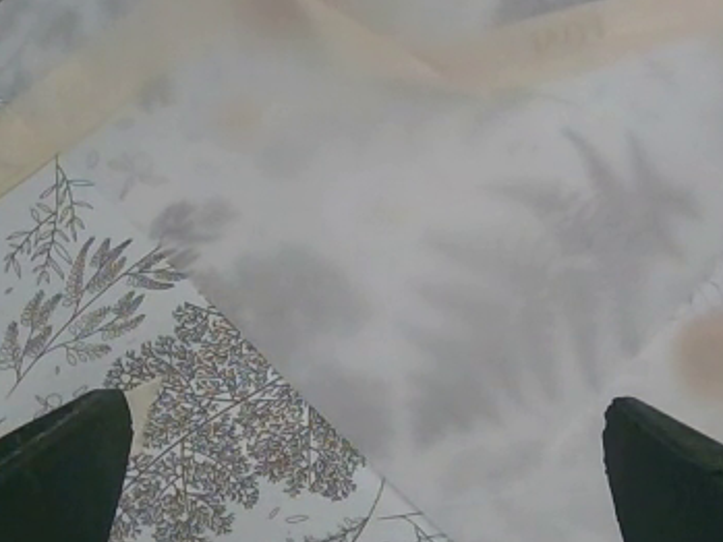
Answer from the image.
**Q: distance between pixel (637, 46) and pixel (121, 137) (cm)? Reply in plain English.**
Around 20.9 cm, point to point.

**Which one is deeper in the image, pixel (7, 87) or pixel (628, 425)? Reply in plain English.**
Probably pixel (7, 87).

**Tell me how far into the scene pixel (659, 102) sits, measured from the camera. Measure in cm. Reply in plain English.**
I'd estimate 33.8 cm.

**So how far away from us is pixel (121, 137) in this picture (cm)? Reply in plain English.**
Pixel (121, 137) sits about 31.0 cm away.

**Work out how far pixel (705, 340) is from the camera's viewpoint. Measure in cm. Reply in plain English.**
Looks like 34.7 cm.

